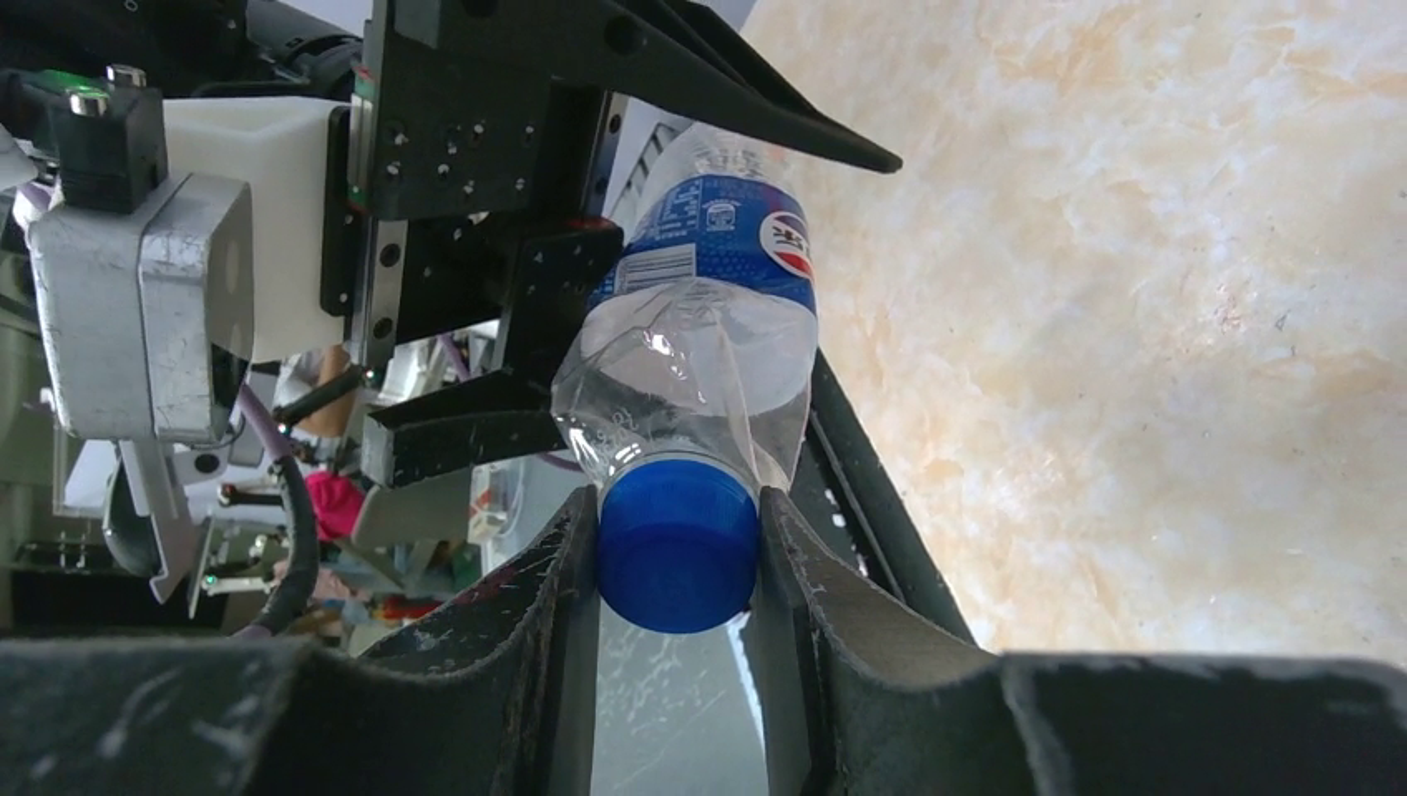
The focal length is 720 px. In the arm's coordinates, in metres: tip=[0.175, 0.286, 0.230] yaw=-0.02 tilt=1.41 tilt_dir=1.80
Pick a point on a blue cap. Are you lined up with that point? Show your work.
Blue cap: at (681, 529)
Where the gripper would land, going straight down: (1182, 591)
Gap right in the image: about 0.011 m (measured parallel to the ground, though from here the point appears left of the landing spot)
Gap up in the image: about -0.009 m (measured parallel to the ground, though from here the point appears above the landing spot)
Image right, in the arm's axes = (cos(yaw), sin(yaw)) = (cos(-0.02), sin(-0.02)) = (1.000, -0.020)
Image up, in the arm's axes = (-sin(yaw), cos(yaw)) = (0.020, 1.000)
Move = gap right * image right + gap up * image up = 0.011 * (1.000, -0.020) + (-0.009) * (0.020, 1.000) = (0.011, -0.009) m
Goal = tip + move = (0.175, 0.286) + (0.011, -0.009) = (0.186, 0.277) m
Length of the move = sqrt(0.011^2 + (-0.009)^2) = 0.014 m
Lined up (within 0.02 m)? 0.014 < 0.02, so yes
